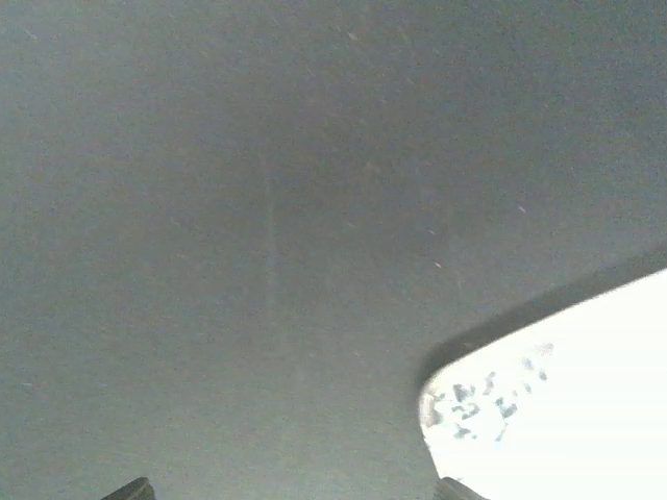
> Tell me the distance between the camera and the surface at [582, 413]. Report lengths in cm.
About 20.1 centimetres
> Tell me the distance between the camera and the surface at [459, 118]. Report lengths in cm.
About 22.1 centimetres
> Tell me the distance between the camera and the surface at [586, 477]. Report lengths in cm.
About 19.7 centimetres
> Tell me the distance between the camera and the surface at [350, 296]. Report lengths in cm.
About 20.9 centimetres
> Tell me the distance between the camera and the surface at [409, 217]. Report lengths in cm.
About 21.4 centimetres
